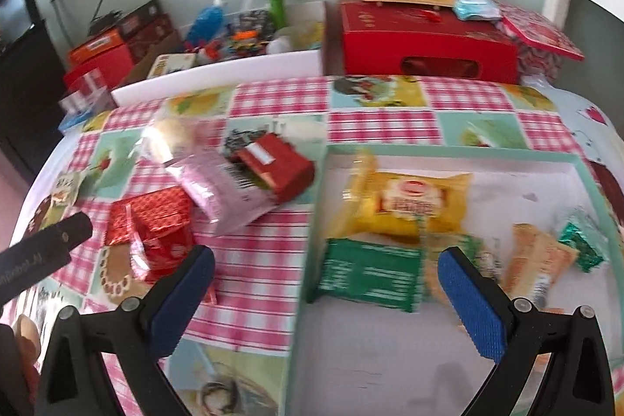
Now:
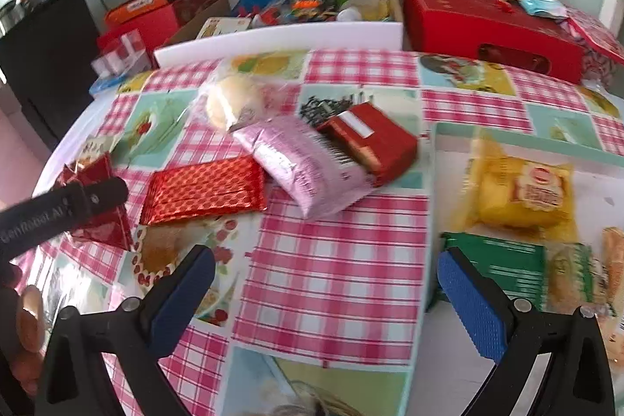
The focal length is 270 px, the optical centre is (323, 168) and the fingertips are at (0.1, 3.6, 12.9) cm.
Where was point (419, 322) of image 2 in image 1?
[297, 315]
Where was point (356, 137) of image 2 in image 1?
[259, 165]
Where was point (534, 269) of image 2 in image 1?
[411, 271]
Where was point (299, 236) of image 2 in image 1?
[216, 248]
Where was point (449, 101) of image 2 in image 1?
[355, 120]
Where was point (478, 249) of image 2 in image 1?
[356, 253]
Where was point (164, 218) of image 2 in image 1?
[121, 239]
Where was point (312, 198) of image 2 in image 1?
[218, 217]
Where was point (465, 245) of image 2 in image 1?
[344, 249]
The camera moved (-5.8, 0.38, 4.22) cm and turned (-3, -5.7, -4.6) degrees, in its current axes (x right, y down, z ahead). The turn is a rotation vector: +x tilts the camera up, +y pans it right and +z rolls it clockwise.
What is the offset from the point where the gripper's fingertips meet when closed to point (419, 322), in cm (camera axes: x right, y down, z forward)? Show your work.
In image 1: (297, 315)
Lens distortion: too large to triangulate
Depth by eye ≈ 11.3 cm
Right of the camera ≈ 4.8 cm
Down from the camera ≈ 7.7 cm
Offset = (right, down, depth) - fingertips = (4.8, 7.7, 11.3) - (0.1, 3.6, 12.9) = (4.7, 4.1, -1.6) cm
Between the fingers? no
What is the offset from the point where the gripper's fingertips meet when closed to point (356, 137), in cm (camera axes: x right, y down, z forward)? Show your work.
In image 1: (259, 165)
Lens distortion: small
Without the rotation = (259, 165) rotated by (3, 5.7, 4.6) degrees = (288, 147)
Shift in x = 288 - 356 = -68 px
Pixels from centre = 288 - 323 = -35 px
Depth = (focal length * move right - pixels from centre * move ahead) / shift = (270 * (-5.8) - (-35) * 4.22) / (-68) = (-1566 - (-147.7)) / (-68) = -1418.3 / (-68) = 20.9 cm
Right of the camera = (x - centre x) * depth / focal length = (356 - 323) * 20.9 / 270 = 2.6 cm
Down from the camera = (y - centre y) * depth / focal length = (137 - 168) * 20.9 / 270 = -2.4 cm
Offset = (right, down, depth) - fingertips = (2.6, -2.4, 20.9) - (0.1, 3.6, 12.9) = (2.5, -6.0, 8.0) cm
Between the fingers? no
